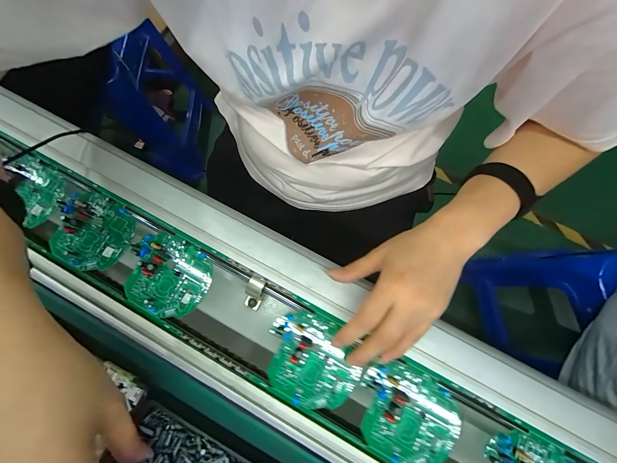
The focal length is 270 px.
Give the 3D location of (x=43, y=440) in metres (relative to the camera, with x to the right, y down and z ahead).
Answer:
(-0.142, 0.112, 0.143)

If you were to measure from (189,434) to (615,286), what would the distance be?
797 mm

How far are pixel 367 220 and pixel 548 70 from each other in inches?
14.75

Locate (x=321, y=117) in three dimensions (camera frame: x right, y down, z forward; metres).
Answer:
(0.013, -0.119, 0.279)

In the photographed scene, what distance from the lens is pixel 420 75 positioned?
0.190m

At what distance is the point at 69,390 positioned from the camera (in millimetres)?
163

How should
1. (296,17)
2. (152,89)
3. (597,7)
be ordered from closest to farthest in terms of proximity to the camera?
(597,7) → (296,17) → (152,89)

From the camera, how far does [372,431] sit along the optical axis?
0.259 meters

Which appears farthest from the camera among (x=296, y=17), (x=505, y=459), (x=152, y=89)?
(x=152, y=89)

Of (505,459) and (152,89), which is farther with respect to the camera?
(152,89)

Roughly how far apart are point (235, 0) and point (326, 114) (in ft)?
0.381

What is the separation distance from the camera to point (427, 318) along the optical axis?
24.1 centimetres

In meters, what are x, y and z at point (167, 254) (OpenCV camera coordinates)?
(-0.159, 0.026, 0.300)

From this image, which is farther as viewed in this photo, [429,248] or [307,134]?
[307,134]

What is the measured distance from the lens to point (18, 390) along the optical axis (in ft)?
0.486

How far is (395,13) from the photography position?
172 millimetres

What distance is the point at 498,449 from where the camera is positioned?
252 millimetres

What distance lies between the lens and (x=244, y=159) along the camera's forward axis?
0.444 metres

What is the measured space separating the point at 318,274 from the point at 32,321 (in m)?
0.218

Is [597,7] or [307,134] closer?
[597,7]

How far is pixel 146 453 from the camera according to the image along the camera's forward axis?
20.4cm

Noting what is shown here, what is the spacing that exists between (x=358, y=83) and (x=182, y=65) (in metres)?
1.026

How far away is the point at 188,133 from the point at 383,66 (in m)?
0.973
